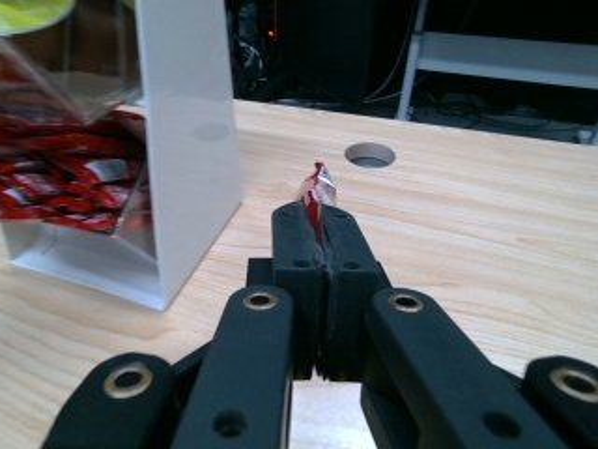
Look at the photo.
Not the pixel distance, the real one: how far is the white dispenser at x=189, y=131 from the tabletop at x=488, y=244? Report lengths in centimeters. Straight line: 22.9 cm.
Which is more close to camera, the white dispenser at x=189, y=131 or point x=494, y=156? It's the white dispenser at x=189, y=131.
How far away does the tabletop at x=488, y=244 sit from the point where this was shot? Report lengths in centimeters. Depth: 31.0 cm.
